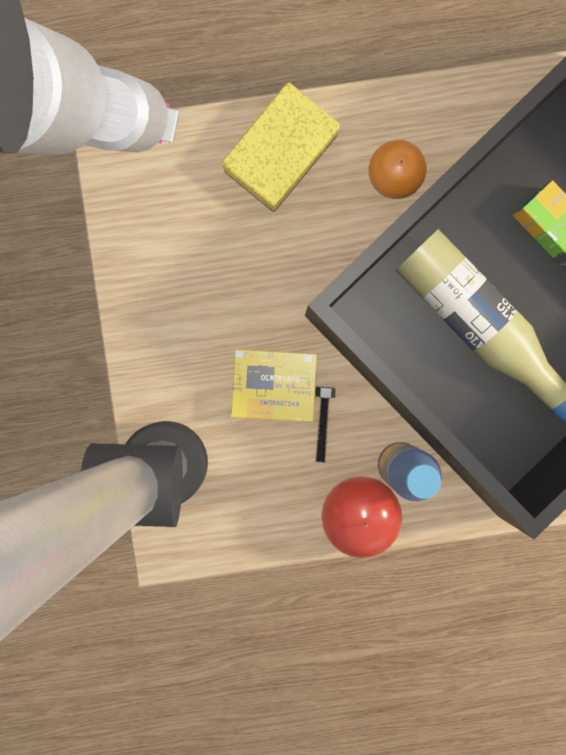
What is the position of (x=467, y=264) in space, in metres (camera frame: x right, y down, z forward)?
(0.186, -0.114, 0.789)

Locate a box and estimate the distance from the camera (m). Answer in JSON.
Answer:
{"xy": [274, 385], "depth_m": 0.814}

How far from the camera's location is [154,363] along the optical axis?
2.766 feet

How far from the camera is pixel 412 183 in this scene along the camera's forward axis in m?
0.797

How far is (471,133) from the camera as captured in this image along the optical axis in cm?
84.4

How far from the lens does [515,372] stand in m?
0.795

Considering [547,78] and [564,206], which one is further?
[564,206]

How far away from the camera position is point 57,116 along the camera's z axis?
1.257ft

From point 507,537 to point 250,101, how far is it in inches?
40.48

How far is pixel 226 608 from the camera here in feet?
5.005

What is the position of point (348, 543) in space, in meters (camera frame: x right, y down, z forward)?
(0.065, 0.163, 0.772)

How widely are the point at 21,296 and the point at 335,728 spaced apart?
40.89 inches

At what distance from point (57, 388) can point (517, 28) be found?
1.138 meters

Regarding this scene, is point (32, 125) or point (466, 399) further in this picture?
point (466, 399)

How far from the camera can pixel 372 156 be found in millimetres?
808

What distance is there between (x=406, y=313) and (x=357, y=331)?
56 mm

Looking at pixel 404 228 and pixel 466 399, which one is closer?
pixel 404 228

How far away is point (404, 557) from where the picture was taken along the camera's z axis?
152.5cm
